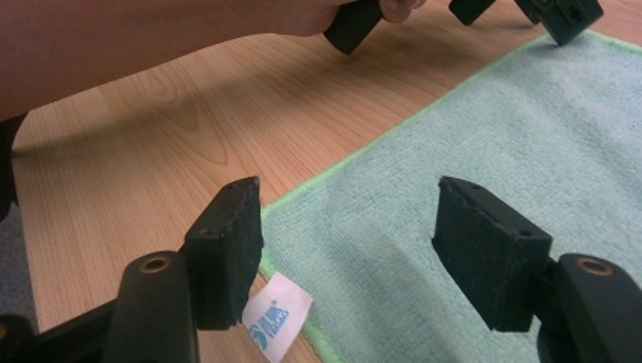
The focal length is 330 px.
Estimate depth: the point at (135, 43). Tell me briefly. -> The point at (135, 43) sits 0.160 m from the camera.
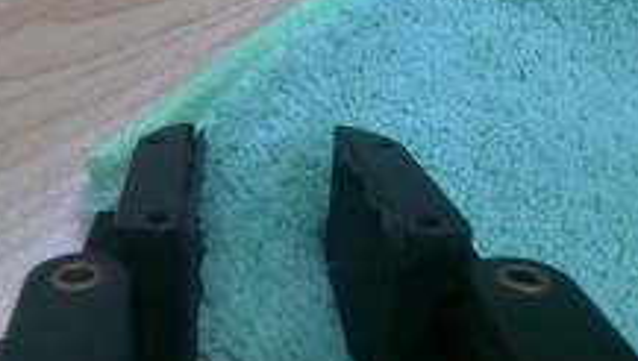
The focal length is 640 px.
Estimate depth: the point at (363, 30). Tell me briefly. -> The point at (363, 30) sits 0.125 m from the camera.
